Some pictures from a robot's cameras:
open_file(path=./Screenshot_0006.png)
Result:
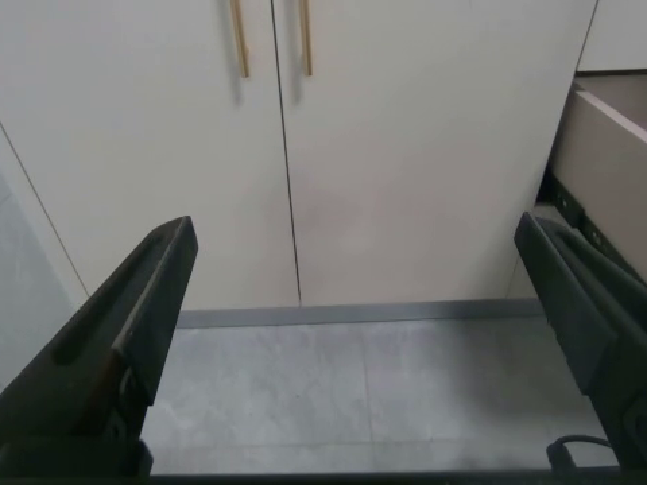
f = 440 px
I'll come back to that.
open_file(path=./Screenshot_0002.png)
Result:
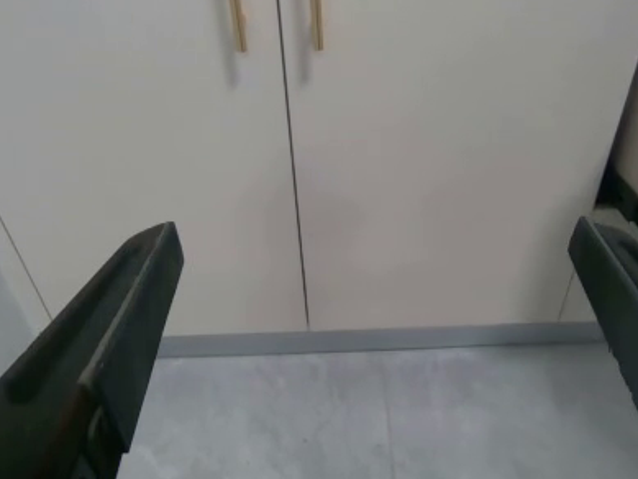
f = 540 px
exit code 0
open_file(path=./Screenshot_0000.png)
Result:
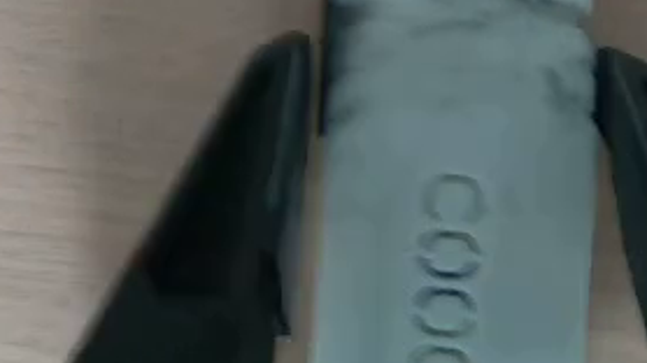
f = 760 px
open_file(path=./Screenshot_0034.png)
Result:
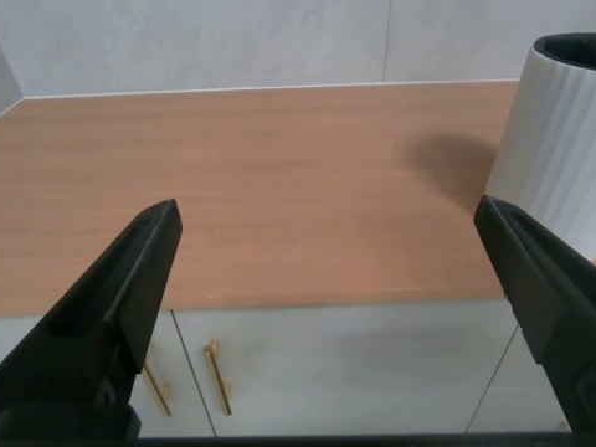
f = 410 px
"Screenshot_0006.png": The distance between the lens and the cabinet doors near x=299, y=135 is 65.0 cm.
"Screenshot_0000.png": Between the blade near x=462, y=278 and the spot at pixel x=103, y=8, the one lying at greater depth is the spot at pixel x=103, y=8.
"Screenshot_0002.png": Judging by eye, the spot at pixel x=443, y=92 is 63.4 cm from the camera.
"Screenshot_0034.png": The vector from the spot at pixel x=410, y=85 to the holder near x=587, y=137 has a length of 58.7 cm.
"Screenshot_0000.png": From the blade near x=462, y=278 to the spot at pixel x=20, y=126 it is 8.8 cm.
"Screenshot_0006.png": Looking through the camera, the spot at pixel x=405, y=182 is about 71.0 cm away.
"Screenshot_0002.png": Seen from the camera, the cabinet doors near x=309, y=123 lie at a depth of 65.7 cm.
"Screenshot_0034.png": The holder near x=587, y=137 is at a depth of 35.9 cm.
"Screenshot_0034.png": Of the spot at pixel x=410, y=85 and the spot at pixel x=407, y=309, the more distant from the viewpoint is the spot at pixel x=410, y=85.
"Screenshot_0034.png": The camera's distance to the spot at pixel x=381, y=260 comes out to 44.0 cm.
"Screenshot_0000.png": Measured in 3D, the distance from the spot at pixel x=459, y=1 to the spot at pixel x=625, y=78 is 2.9 cm.
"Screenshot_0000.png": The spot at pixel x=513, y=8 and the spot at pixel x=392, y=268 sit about 4.6 cm from each other.
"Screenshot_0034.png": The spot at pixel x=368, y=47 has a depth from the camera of 85.0 cm.
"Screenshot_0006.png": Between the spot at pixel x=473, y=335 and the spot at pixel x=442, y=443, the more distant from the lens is the spot at pixel x=473, y=335.
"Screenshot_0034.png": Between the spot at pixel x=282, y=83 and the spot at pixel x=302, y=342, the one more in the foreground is the spot at pixel x=302, y=342.
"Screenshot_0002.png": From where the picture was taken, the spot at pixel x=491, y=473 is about 77.8 cm away.
